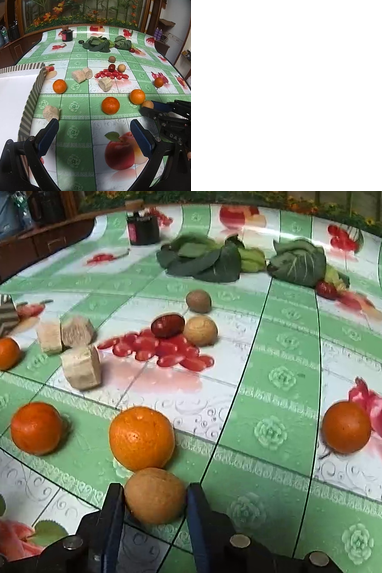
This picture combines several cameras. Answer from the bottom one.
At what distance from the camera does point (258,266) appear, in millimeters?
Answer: 317 mm from the camera.
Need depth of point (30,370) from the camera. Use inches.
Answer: About 7.6 in from the camera.
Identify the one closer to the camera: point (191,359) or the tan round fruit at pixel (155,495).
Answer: Looks like the tan round fruit at pixel (155,495).
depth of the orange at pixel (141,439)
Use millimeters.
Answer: Its depth is about 114 mm.
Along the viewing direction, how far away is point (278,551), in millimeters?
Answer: Approximately 101 mm.
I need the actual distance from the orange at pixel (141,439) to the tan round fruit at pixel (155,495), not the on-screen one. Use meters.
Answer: I'd say 0.027 m.
